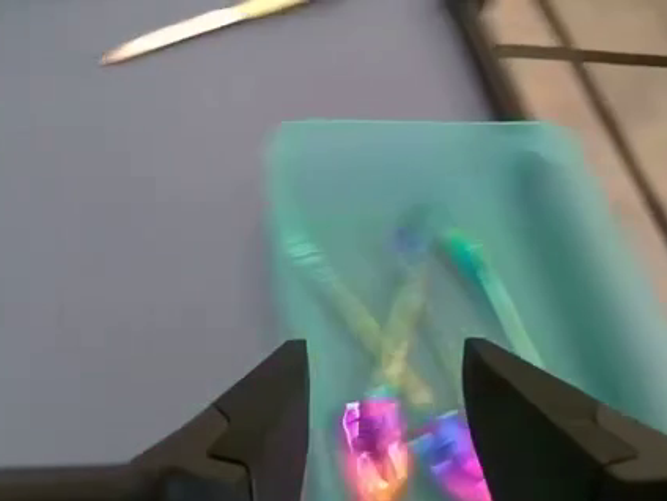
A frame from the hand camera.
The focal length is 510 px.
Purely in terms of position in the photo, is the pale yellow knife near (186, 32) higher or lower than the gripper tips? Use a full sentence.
In the photo, the pale yellow knife near (186, 32) appears higher than the gripper tips.

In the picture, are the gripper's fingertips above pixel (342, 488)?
Yes.

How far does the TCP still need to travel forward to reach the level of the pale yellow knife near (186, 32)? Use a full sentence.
Along the tool axis, the pale yellow knife near (186, 32) sits beyond the tool tip by 29.5 centimeters.

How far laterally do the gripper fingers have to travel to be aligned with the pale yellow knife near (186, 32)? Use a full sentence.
The lateral move that lines the hand up with the pale yellow knife near (186, 32) is 11.2 centimeters to the left.

